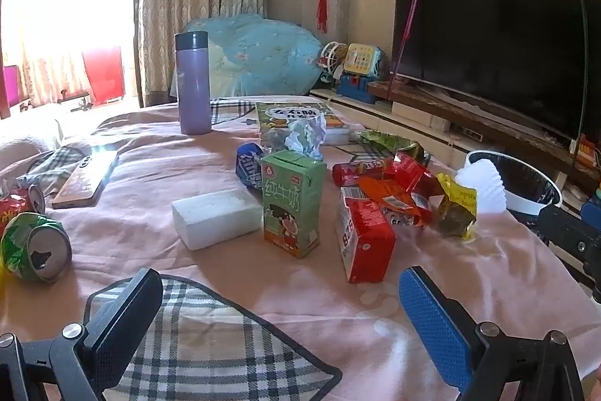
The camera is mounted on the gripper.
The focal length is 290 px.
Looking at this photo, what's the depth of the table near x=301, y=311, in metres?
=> Roughly 0.234m from the viewpoint.
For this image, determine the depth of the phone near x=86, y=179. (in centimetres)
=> About 41.1cm from the camera.
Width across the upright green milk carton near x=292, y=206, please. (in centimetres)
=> About 5.7cm across.
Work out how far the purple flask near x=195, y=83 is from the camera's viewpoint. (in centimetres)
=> The depth is 54.5cm.
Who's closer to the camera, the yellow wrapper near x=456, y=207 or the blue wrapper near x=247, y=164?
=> It looks like the yellow wrapper is nearer.
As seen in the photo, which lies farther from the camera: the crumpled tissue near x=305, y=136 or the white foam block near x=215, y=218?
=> I think the crumpled tissue.
